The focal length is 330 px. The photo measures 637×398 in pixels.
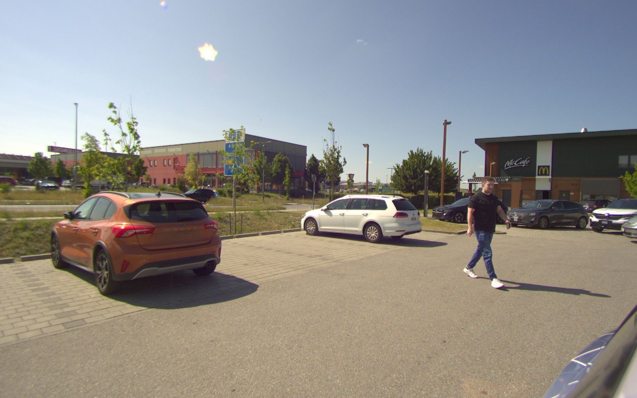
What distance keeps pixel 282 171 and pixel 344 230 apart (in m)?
50.9

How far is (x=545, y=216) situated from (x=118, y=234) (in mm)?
18169

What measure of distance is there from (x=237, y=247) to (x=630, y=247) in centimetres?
1185

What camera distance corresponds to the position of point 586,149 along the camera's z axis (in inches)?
1654

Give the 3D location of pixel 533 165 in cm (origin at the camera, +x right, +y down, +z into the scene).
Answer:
(2881, -428, 4510)

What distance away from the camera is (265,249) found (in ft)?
30.0

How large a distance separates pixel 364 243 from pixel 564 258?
16.4 ft

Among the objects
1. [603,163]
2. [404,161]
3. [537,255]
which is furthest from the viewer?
[603,163]

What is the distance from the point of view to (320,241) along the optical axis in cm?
1078

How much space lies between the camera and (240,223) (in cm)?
2002

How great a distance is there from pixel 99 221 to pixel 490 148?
51465 mm

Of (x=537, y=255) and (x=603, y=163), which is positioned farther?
(x=603, y=163)

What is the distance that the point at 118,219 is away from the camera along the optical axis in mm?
4907

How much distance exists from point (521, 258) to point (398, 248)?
2.94 meters

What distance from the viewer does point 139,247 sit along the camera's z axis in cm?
473

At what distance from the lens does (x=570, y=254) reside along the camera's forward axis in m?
8.66

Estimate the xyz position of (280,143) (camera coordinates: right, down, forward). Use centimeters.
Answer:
(-848, -1193, 7427)

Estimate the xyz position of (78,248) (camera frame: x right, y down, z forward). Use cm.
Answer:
(-419, 83, 579)

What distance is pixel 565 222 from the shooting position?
16.9 meters

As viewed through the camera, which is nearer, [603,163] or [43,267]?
[43,267]

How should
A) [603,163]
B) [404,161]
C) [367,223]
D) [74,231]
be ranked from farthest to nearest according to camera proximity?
[603,163]
[404,161]
[367,223]
[74,231]

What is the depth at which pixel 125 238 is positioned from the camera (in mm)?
4696

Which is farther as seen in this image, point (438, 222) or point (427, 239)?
point (438, 222)
